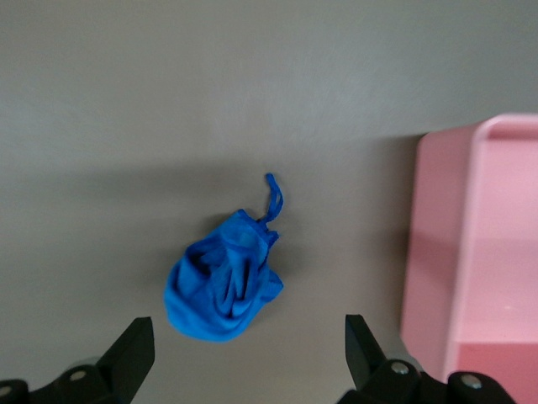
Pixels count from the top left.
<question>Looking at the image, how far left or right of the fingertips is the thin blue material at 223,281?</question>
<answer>0.027 metres to the left.</answer>
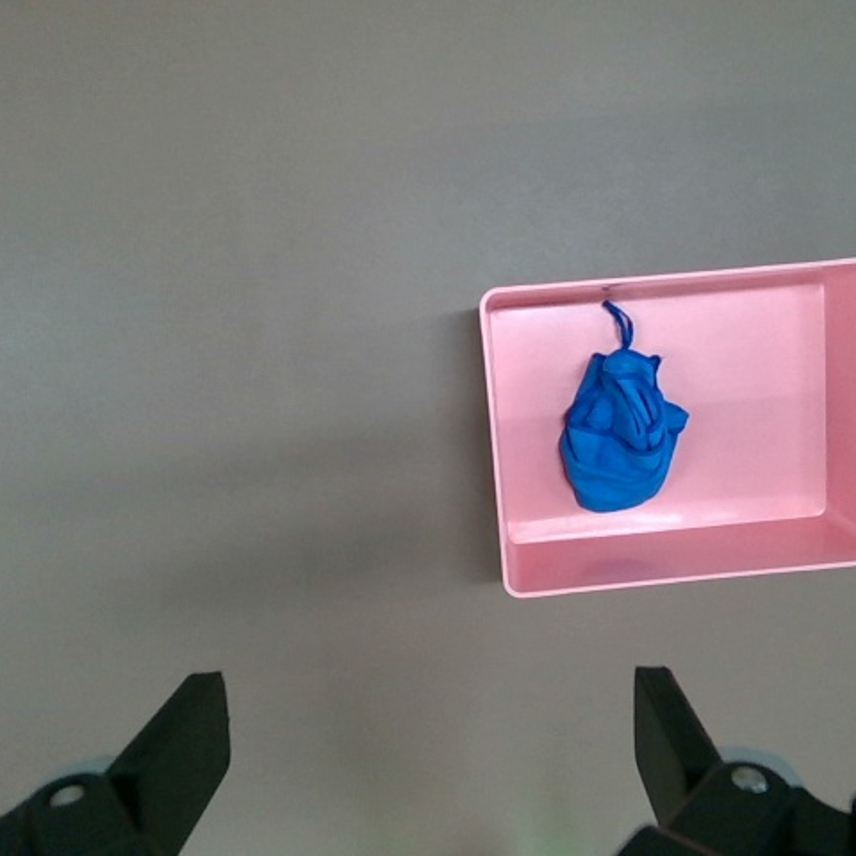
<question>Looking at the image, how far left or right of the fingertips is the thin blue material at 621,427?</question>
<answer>0.137 metres to the right.</answer>
